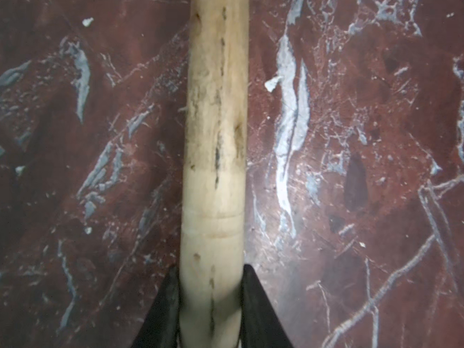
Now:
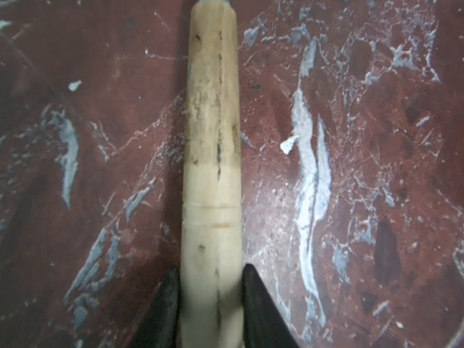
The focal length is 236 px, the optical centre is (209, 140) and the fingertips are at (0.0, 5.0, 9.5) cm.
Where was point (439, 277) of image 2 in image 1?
[402, 208]
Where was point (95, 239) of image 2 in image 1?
[103, 149]
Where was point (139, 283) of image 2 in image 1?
[138, 187]
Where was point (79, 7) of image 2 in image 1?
out of view
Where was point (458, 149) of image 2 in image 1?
[433, 99]
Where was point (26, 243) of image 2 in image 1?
[47, 148]
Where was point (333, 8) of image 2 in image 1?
out of view
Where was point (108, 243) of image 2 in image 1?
[114, 153]
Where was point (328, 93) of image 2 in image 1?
[312, 40]
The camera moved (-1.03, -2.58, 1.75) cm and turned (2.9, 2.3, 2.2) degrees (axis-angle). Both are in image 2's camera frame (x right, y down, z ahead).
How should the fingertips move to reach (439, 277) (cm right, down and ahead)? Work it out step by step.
In image 1: (402, 208)
Lens distortion: small
Without the rotation = (402, 208) rotated by (-2.9, -2.3, -2.2) degrees = (392, 212)
Parallax in y = 212 − 277 = -65 px
Pixels from centre = 212 − 140 = 72 px
Depth = (focal length × move down − pixels from centre × move ahead) ÷ parallax = (236 × (-2.58) − 72 × 1.75) ÷ (-65) = (-608.88 − 126) ÷ (-65) = -734.88 ÷ (-65) = 11.3 cm
Right of the camera ≈ 11.0 cm
Down from the camera ≈ 6.2 cm
From the fingertips = (right, down, depth) − fingertips = (11.0, 6.2, 11.3) − (0.0, 5.0, 9.5) = (11.0, 1.2, 1.8) cm
Between the fingers? no
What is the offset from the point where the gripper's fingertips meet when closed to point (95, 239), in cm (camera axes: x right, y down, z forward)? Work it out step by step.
In image 1: (103, 149)
Lens distortion: small, but non-square pixels can throw off triangulation
Depth by eye ≈ 9.8 cm
Right of the camera ≈ -4.7 cm
Down from the camera ≈ 3.8 cm
From the fingertips = (right, down, depth) − fingertips = (-4.7, 3.8, 9.8) − (0.0, 5.0, 9.5) = (-4.7, -1.2, 0.3) cm
Between the fingers? maybe
